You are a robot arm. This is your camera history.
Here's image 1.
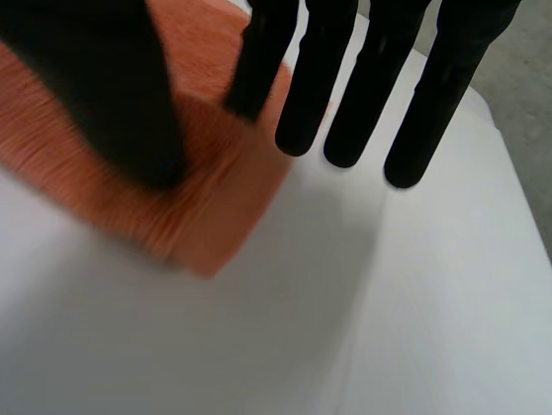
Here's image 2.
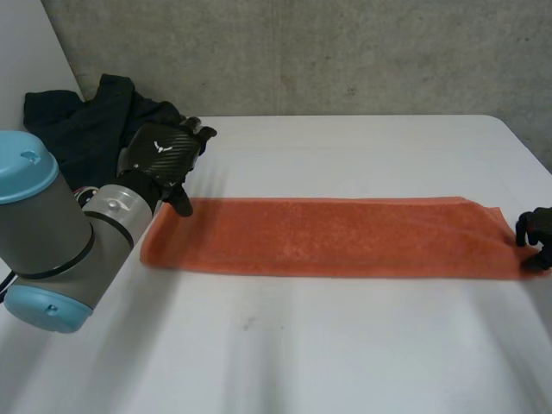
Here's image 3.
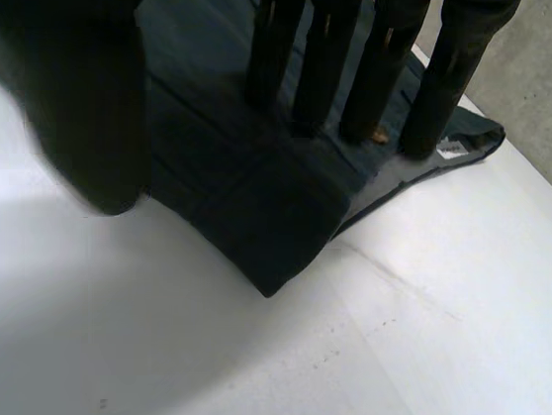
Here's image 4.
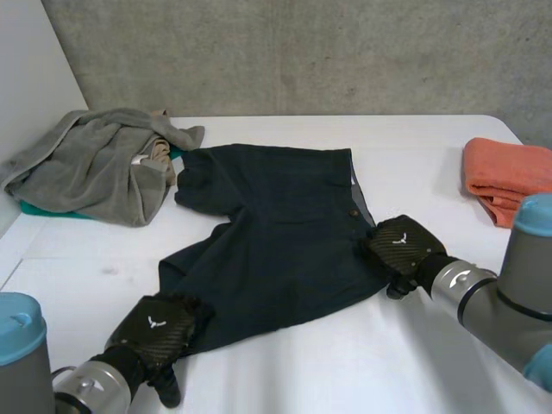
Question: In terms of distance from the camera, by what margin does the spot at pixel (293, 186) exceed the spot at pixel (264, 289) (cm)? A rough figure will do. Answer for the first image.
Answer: ~4 centimetres

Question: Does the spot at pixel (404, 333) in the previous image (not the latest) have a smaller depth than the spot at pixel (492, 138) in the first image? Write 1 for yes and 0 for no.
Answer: 1

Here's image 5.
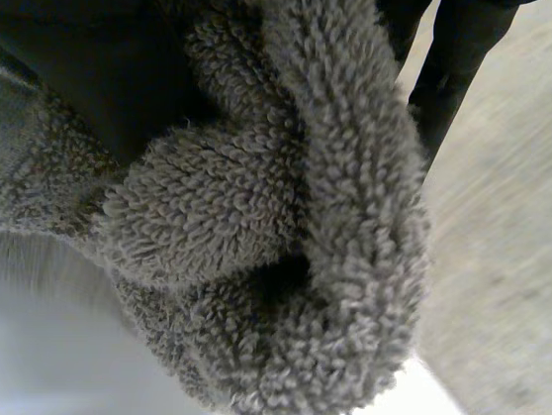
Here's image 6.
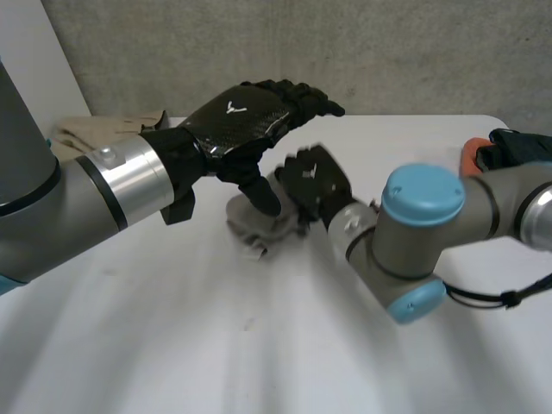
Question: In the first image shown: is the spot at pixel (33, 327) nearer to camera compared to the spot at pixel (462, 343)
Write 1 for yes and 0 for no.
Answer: 1

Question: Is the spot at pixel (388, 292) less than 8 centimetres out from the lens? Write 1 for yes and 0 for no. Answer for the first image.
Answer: 0

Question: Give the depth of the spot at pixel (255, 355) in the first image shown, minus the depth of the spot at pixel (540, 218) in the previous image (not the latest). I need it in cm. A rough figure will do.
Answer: -38 centimetres

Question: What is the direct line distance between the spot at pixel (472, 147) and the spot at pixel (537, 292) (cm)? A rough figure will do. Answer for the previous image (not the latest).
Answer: ~21 centimetres

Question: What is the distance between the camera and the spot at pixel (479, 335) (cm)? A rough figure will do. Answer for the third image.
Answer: ~21 centimetres

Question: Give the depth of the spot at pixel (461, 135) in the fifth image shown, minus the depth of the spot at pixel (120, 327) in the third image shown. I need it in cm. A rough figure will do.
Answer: 45 centimetres

